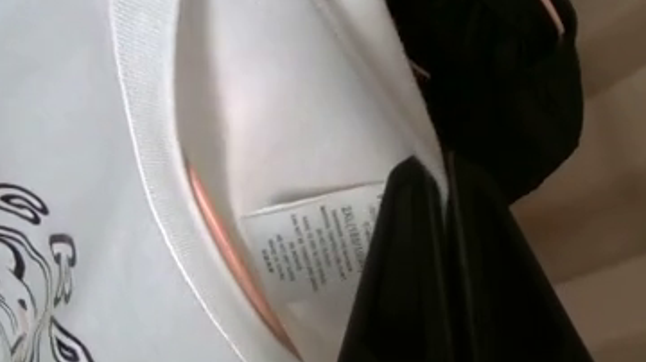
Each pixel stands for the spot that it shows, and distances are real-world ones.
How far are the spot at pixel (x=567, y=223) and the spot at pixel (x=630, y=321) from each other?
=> It's about 15.7 centimetres.
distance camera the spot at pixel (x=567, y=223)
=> Approximately 73.6 centimetres.
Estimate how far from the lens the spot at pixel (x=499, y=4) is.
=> Looks like 47.9 centimetres.
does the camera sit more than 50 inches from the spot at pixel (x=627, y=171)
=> No
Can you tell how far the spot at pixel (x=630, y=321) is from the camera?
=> Depth: 72.0 centimetres.
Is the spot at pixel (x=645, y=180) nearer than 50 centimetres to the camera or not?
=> No
